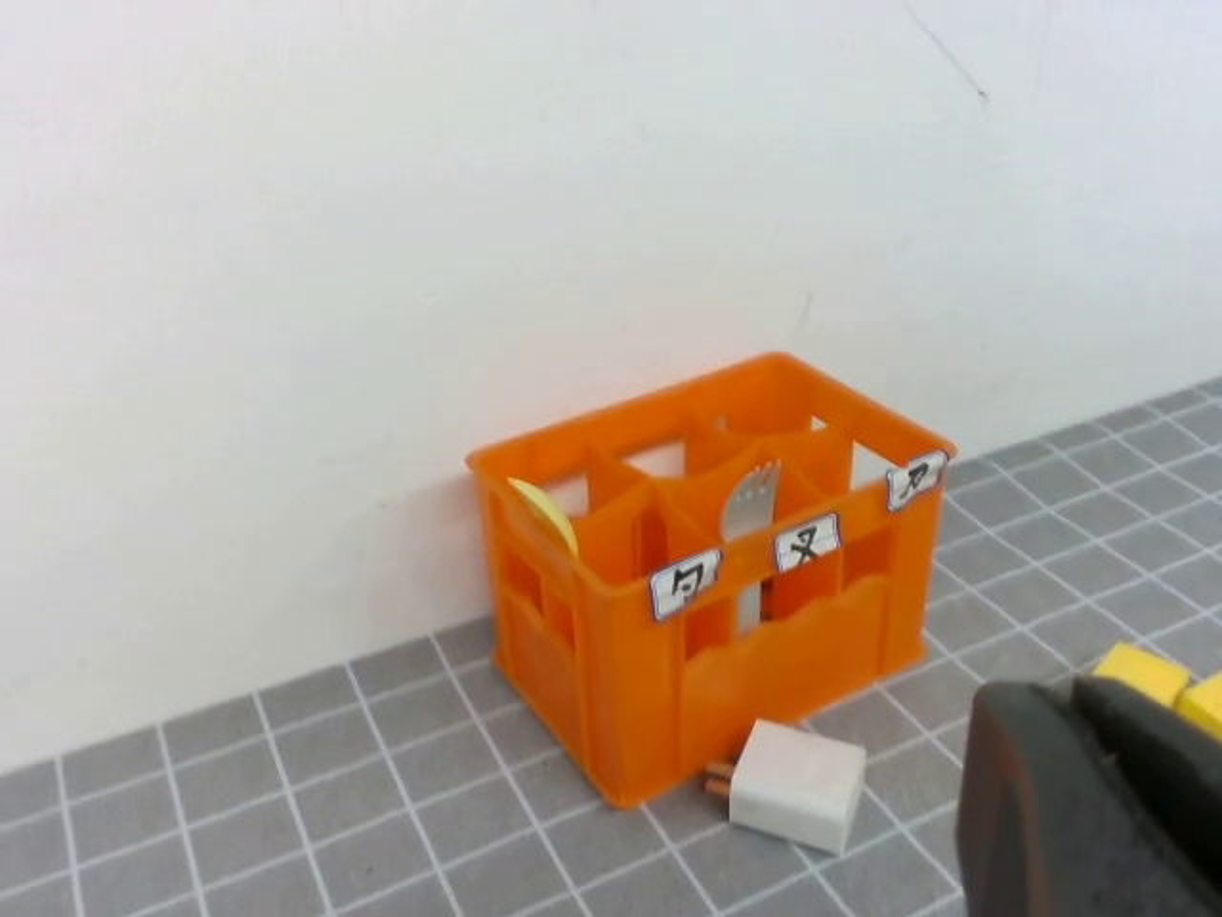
Input: Is the claim 'the white adapter is not on the left side of the photo' correct?
[A] no [B] yes
Output: [B] yes
Input: If a spotlight crossed the photo starting at the left edge, would it light the white adapter after or before lighting the centre?
[A] before [B] after
Output: [B] after
